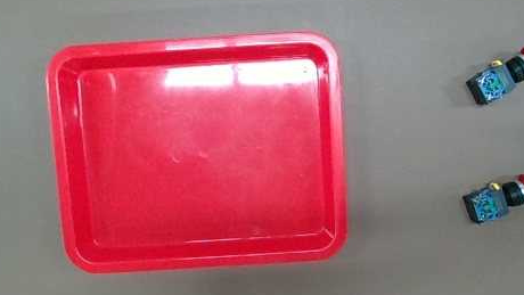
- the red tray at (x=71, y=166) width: 0.33 m
